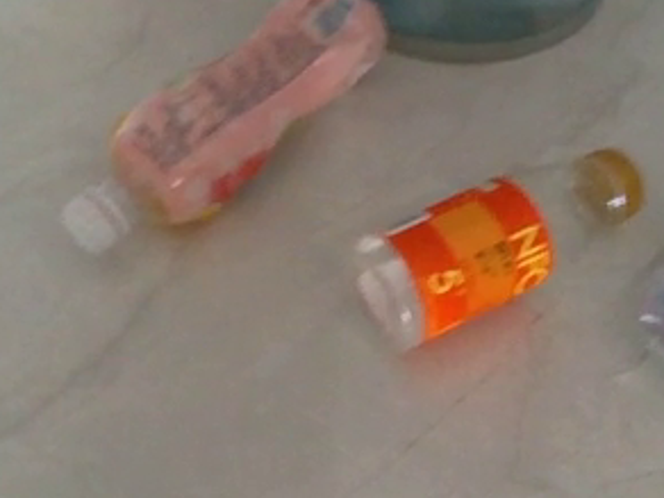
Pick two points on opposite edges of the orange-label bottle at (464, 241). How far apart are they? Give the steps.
True span ~ 5.5 cm
Opposite edges: (444, 200), (496, 306)
Apparent span = sqrt((496 - 444)**2 + (306 - 200)**2) = 118 px
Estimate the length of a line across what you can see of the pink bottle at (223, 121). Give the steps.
True span ~ 5.8 cm
Opposite edges: (185, 80), (262, 163)
Apparent span = sqrt((262 - 185)**2 + (163 - 80)**2) = 113 px
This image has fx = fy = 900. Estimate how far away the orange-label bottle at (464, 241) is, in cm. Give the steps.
Depth = focal length * true span / apparent span = 900 * 5.5 / 118 = 41.9 cm
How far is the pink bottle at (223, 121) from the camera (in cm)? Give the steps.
Depth = focal length * true span / apparent span = 900 * 5.8 / 113 = 46.2 cm
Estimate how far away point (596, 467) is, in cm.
41.0
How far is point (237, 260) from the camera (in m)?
0.474
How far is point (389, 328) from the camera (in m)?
0.434
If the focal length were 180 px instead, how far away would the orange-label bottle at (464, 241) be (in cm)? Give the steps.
Depth = focal length * true span / apparent span = 180 * 5.5 / 118 = 8.4 cm
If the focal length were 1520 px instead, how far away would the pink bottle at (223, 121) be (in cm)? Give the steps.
Depth = focal length * true span / apparent span = 1520 * 5.8 / 113 = 78.0 cm
